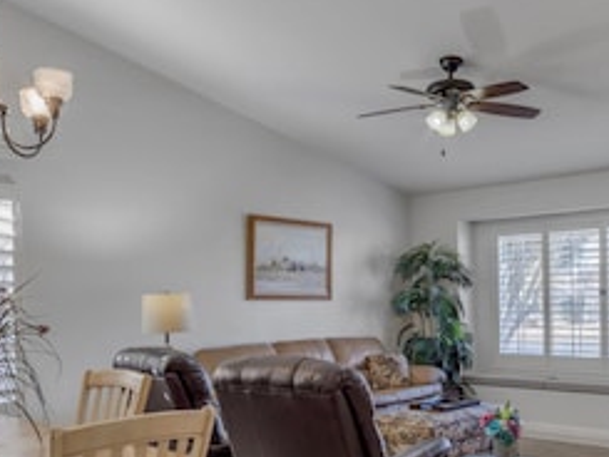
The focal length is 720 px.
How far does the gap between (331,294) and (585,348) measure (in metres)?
2.56

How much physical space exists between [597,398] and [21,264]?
5021mm

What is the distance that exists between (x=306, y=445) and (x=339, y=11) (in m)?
2.73

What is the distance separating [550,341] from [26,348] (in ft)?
16.1

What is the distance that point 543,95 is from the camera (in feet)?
17.5

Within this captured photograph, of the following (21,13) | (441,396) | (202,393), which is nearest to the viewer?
(202,393)

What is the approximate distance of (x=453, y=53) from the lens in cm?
484

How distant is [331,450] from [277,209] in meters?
3.95

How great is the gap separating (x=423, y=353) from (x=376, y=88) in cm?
296

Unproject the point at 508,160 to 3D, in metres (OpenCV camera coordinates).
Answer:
(1.89, -0.60, 6.69)

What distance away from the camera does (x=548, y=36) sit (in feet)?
14.8

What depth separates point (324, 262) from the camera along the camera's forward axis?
7153mm

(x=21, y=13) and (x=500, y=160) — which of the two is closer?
(x=21, y=13)

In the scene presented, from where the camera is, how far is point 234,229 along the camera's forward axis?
21.2 ft

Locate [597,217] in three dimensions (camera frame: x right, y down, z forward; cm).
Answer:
(284, -9, 690)

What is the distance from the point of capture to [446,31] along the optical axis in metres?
4.60

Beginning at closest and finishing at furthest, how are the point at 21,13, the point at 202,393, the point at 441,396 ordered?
the point at 202,393, the point at 21,13, the point at 441,396

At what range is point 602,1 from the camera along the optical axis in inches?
162

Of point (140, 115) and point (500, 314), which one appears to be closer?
point (140, 115)

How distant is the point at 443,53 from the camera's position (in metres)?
4.85

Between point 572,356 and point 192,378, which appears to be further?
point 572,356

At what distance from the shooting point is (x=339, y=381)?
2.97m

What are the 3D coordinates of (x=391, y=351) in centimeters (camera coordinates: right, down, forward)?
(96, 135, 771)
